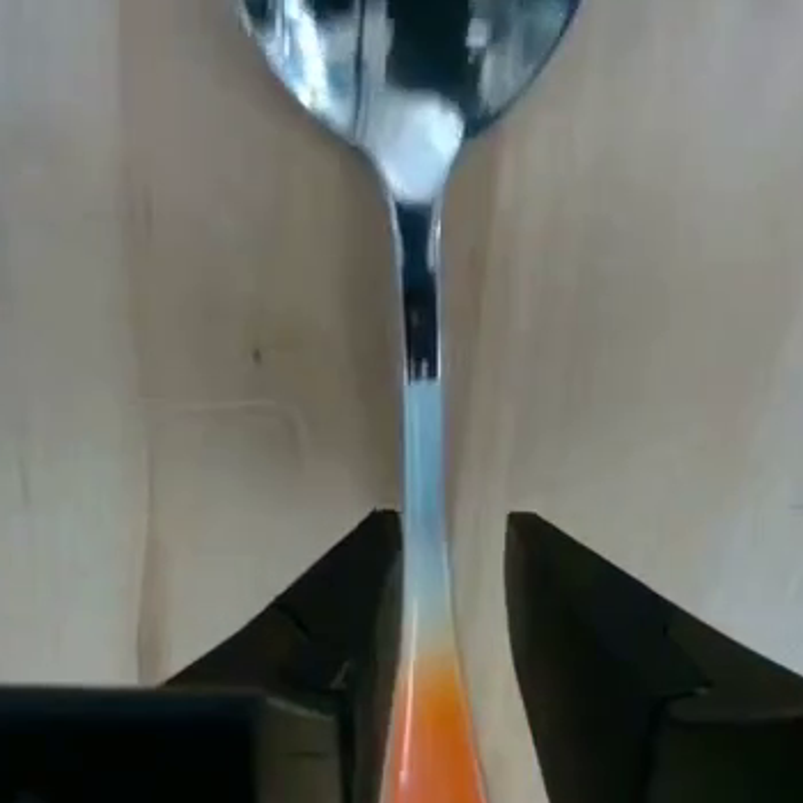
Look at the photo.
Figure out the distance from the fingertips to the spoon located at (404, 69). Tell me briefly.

Estimated at 2.6 in.

